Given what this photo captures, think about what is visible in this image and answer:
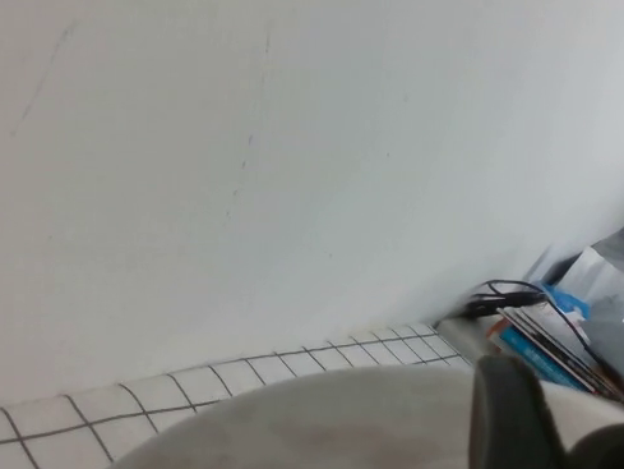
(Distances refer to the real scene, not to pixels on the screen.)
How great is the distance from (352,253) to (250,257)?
5.28 inches

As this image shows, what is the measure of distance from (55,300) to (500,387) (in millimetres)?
396

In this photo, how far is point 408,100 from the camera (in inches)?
21.85

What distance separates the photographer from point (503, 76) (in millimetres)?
630

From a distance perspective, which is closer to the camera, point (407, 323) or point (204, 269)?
point (204, 269)

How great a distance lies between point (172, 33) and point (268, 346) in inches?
14.58

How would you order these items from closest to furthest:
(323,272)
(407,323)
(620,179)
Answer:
(323,272), (407,323), (620,179)

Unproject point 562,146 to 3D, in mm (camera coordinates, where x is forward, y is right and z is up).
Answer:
(832, 272, 96)

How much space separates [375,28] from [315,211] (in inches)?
6.09

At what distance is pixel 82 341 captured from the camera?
50.4 cm

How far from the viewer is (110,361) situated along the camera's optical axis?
543 mm

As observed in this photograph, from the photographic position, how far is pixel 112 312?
1.638ft

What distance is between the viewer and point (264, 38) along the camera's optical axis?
415mm

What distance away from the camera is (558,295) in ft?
3.480

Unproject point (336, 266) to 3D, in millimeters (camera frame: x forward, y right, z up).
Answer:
(665, 21, -28)

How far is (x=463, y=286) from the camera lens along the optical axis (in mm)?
933

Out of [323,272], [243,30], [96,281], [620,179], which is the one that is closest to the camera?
[243,30]

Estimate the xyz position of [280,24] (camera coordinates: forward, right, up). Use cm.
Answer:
(41.6, -1.7, 11.3)

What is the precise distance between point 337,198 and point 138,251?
0.172m

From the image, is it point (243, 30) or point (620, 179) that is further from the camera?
point (620, 179)

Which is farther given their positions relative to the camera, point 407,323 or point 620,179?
point 620,179

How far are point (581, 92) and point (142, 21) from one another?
0.539 meters

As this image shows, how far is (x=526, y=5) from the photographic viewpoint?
577 mm
